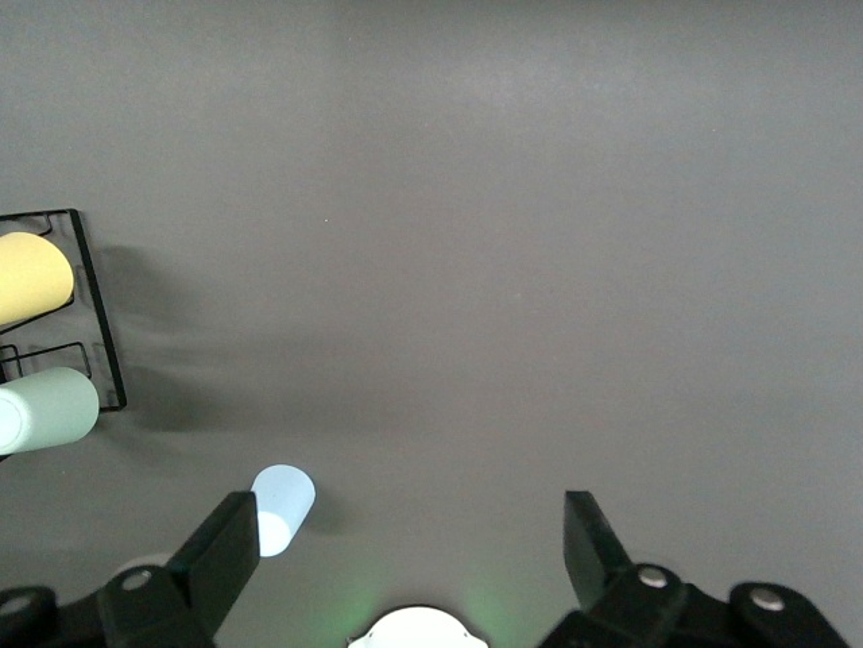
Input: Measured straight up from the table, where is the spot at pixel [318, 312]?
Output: 0 mm
